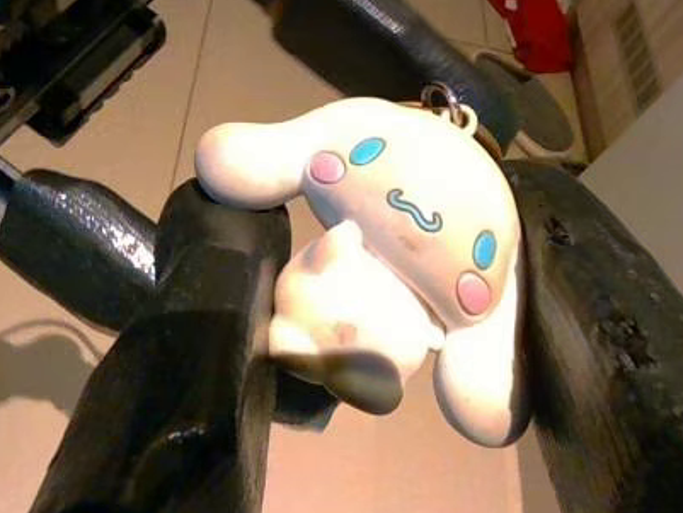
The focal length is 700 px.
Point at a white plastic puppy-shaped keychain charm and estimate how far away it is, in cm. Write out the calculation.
Location: (411, 273)
Edges: (274, 303), (517, 253)
Apparent span = sqrt((517 - 274)^2 + (303 - 253)^2) = 248 px
True span ≈ 3.0 cm
Distance from the camera = focal length * true span / apparent span = 700 * 3.0 / 248 = 8.5 cm
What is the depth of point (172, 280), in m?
0.08
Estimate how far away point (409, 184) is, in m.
0.08
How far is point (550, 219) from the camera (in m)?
0.08
